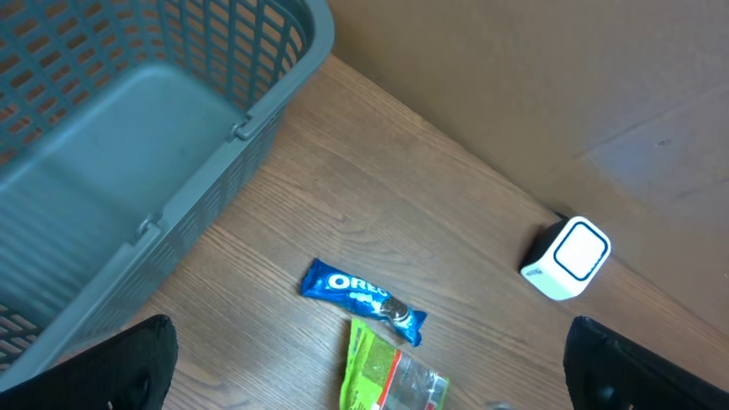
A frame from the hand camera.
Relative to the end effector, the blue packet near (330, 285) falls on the left.
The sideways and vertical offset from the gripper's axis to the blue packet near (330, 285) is 50 mm to the left and 253 mm down.
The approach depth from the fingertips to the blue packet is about 344 mm.
